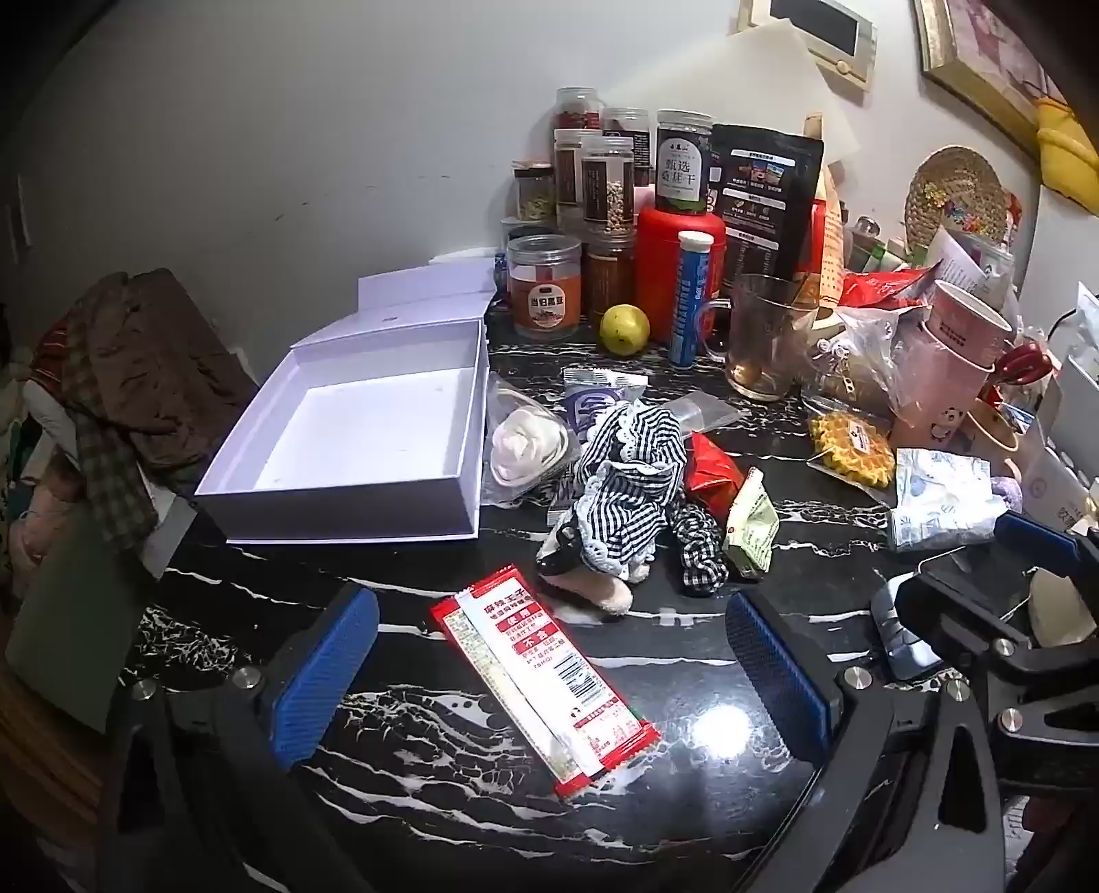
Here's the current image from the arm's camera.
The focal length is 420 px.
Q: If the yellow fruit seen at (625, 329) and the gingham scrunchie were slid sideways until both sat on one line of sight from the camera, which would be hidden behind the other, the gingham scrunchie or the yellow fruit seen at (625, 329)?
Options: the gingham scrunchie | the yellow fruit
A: the yellow fruit
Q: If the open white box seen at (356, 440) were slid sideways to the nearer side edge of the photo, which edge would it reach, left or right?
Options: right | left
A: left
